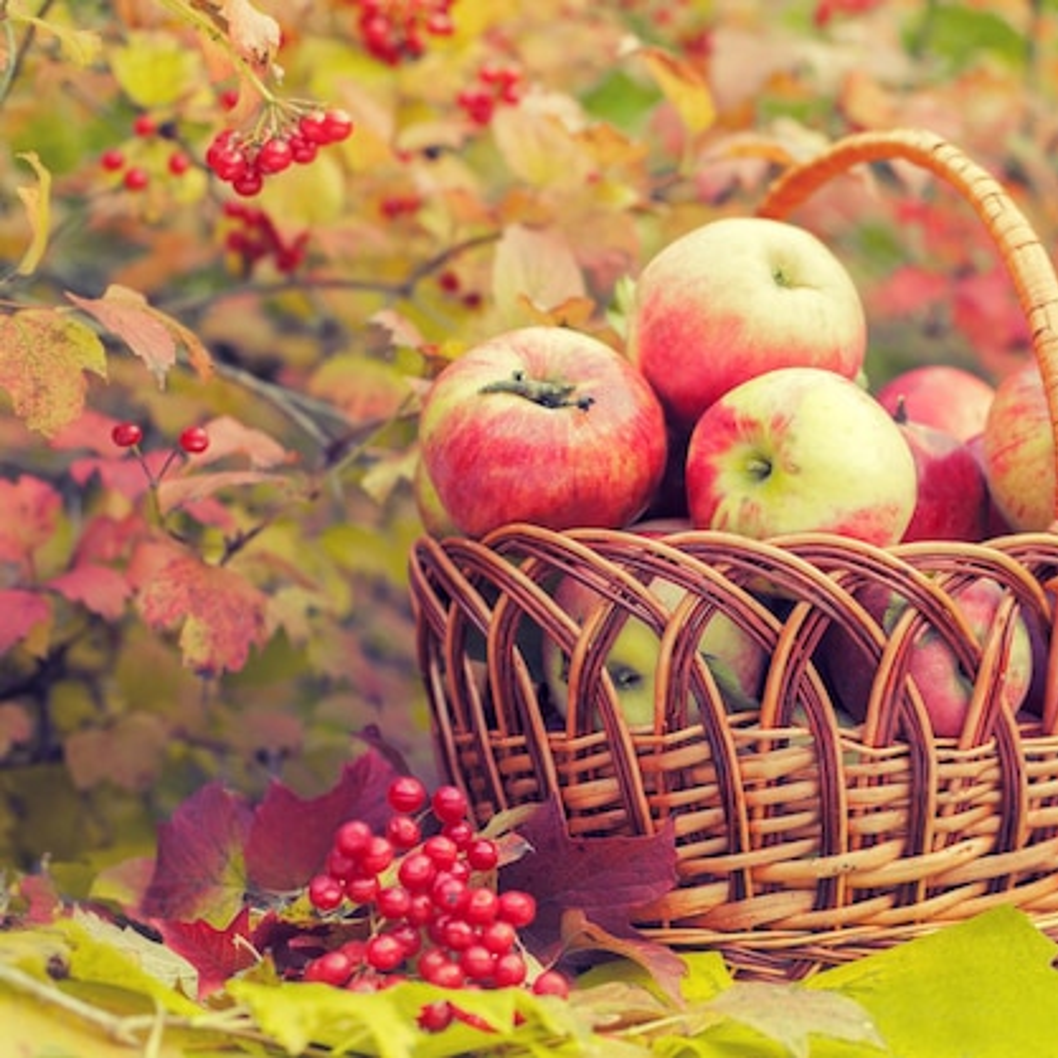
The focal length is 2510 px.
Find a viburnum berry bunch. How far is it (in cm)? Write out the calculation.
Location: (424, 904)
Endpoints: (338, 833), (567, 993)
Size in pixels = sqrt((567 - 338)**2 + (993 - 833)**2) = 279 px
Real size ~ 8.6 cm
Depth = focal length * real size / size in pixels = 2510 * 8.6 / 279 = 77.4 cm
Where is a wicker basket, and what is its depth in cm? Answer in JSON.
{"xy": [876, 780], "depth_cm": 82.0}
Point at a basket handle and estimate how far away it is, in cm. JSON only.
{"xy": [1018, 267], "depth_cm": 85.6}
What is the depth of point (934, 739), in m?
0.817
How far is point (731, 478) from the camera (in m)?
0.838
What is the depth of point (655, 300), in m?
0.906
